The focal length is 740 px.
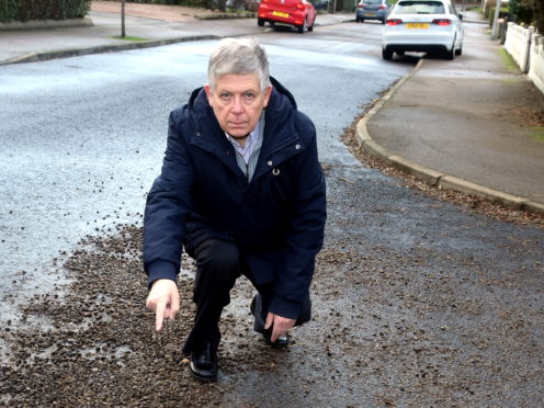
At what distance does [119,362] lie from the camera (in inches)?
130

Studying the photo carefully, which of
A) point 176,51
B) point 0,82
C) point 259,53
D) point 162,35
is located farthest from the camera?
point 162,35

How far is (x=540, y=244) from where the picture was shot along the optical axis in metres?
5.58

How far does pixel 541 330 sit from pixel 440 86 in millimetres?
11306

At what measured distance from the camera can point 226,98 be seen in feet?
9.45

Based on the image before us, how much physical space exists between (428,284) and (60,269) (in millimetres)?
2256

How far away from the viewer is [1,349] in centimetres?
335

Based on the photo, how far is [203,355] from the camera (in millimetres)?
3255

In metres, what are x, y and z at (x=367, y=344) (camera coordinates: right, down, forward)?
(0.48, 0.71, 3.72)

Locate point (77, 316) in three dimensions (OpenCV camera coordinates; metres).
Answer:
(-0.99, 0.57, 3.74)

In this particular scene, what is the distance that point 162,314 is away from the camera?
2.56m

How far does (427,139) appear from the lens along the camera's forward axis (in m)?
9.00

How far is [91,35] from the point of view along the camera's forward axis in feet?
65.8

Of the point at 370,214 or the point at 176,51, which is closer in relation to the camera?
the point at 370,214

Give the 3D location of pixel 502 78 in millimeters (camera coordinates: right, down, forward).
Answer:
(5260, -2863, 16967)

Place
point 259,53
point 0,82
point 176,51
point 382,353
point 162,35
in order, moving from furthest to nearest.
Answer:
point 162,35
point 176,51
point 0,82
point 382,353
point 259,53

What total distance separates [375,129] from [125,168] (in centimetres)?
373

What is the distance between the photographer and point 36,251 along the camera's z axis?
15.3 feet

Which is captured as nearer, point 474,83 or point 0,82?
point 0,82

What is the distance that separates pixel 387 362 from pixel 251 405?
0.79 meters

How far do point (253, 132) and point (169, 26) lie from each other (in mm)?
24534

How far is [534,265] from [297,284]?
2607 mm

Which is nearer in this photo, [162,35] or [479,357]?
[479,357]
